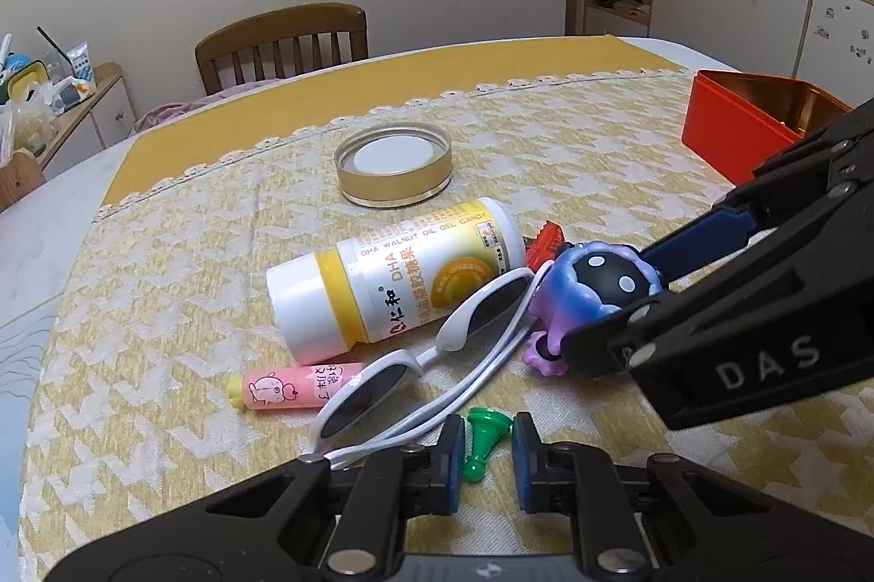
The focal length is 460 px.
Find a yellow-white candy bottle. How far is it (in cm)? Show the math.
Position in the image: (399, 274)
Edges: (276, 320), (521, 236)
Span in pixels = sqrt((521 - 276)**2 + (320 - 236)**2) = 259 px
True span ~ 10.4 cm
Depth = focal length * true span / span in pixels = 460 * 10.4 / 259 = 18.5 cm
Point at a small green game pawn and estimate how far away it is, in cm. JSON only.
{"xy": [481, 441], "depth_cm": 16.0}
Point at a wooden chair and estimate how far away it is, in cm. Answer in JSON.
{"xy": [282, 46], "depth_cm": 89.5}
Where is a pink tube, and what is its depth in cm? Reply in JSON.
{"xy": [287, 388], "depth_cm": 16.7}
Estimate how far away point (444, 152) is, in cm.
27.6
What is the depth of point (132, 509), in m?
0.139
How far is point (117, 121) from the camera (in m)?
0.687
